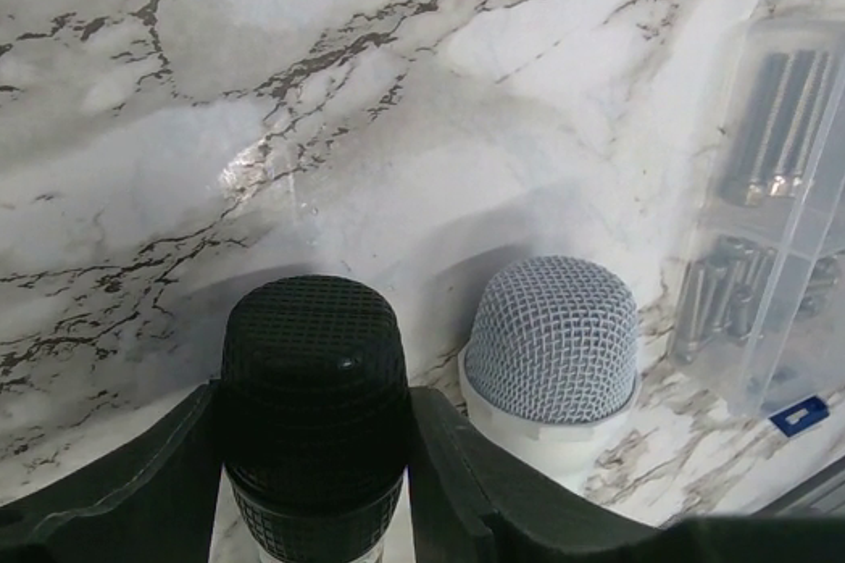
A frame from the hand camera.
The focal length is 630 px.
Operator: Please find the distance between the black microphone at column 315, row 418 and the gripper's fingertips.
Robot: 2.4 cm.
